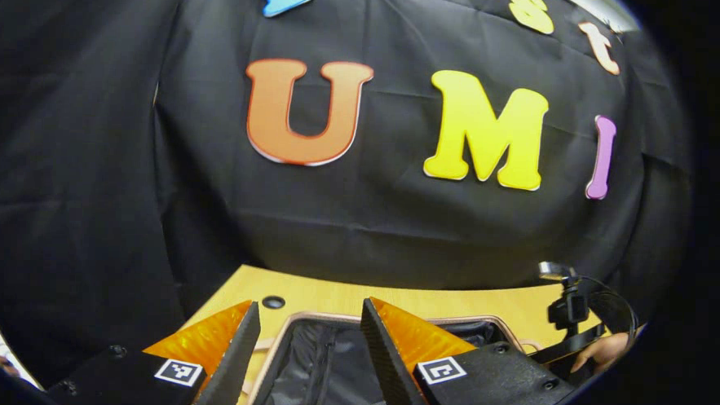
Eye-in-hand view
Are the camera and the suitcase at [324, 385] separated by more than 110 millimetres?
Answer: Yep
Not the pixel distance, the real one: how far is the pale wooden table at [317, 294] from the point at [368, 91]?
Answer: 520 millimetres
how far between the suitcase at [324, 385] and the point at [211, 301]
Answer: 300 millimetres
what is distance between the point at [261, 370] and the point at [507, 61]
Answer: 840 millimetres
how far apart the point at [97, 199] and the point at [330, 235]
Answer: 540 millimetres
